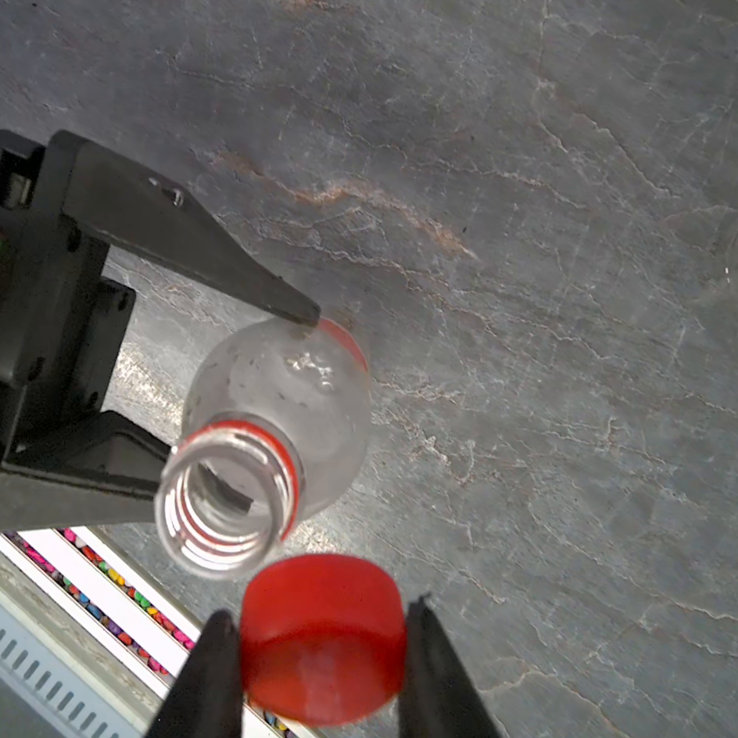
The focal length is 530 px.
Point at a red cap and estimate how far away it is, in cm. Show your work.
Position in the image: (322, 604)
Endpoints: (242, 642), (405, 637)
Size in the image = sqrt((405 - 242)**2 + (642 - 637)**2) = 163 px
Real size ~ 2.8 cm
Depth = focal length * real size / size in the image = 530 * 2.8 / 163 = 9.1 cm
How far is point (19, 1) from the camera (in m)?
0.339
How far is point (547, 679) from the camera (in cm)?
34.9
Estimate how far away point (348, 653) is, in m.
0.087
